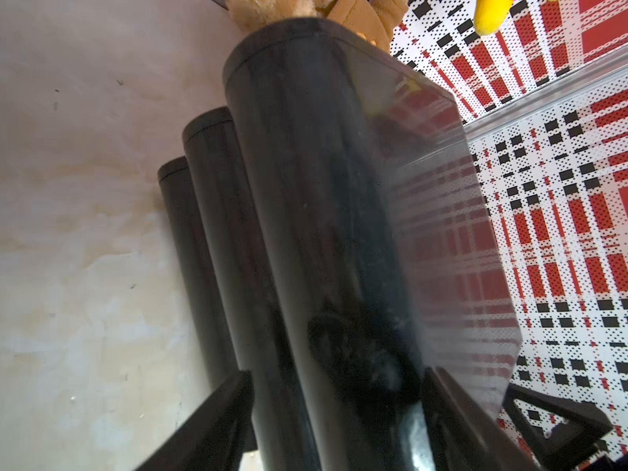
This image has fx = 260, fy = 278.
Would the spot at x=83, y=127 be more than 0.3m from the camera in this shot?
no
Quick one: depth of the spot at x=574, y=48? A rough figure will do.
From the lens, the spot at x=574, y=48 is about 0.45m away.
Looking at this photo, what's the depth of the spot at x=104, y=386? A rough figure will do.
From the lens, the spot at x=104, y=386 is about 0.18m away.
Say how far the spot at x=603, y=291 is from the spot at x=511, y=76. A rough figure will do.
The Euclidean distance from the spot at x=603, y=291 to the spot at x=511, y=76 measures 0.45m.
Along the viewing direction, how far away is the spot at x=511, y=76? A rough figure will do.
Looking through the camera, the spot at x=511, y=76 is about 0.51m away.
